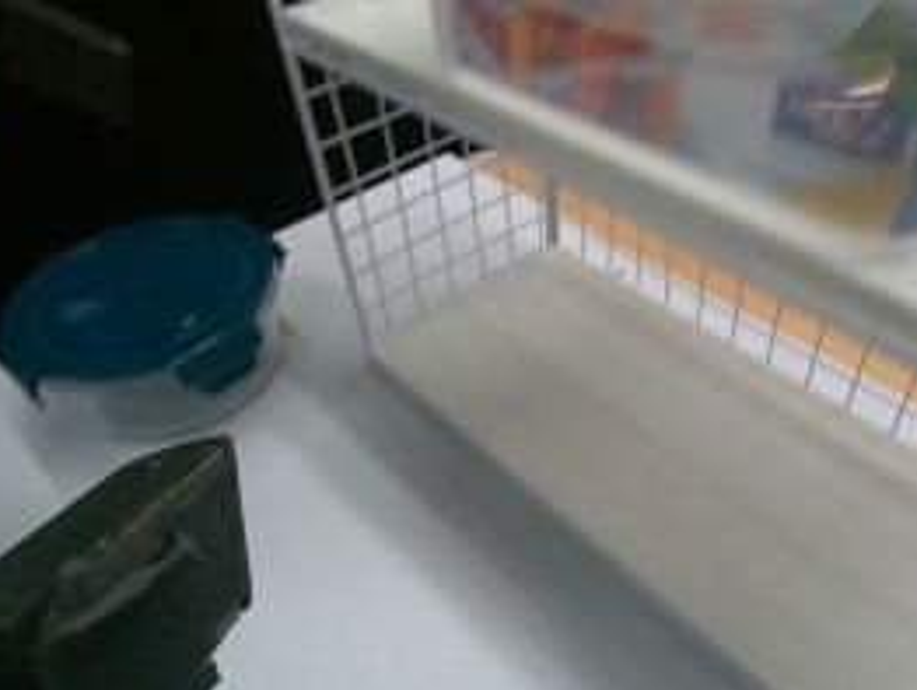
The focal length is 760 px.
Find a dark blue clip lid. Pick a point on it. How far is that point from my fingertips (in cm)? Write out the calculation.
Where the fingertips would meet: pixel (597, 464), depth: about 11.2 cm
Dark blue clip lid: pixel (134, 323), depth: about 41.1 cm
Ahead = object depth - fingertip depth = 41.1 - 11.2 = 29.9 cm
Right of the fingertips: about -22.7 cm
Down from the fingertips: about -5.8 cm
Total distance = sqrt(ahead^2 + right^2 + down^2) = sqrt(29.9^2 + (-22.7)^2 + (-5.8)^2) = 38.0 cm
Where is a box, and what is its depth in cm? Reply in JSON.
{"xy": [778, 85], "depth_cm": 16.7}
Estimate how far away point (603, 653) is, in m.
0.331
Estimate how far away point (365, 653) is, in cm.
33.7
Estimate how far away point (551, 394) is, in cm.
42.6
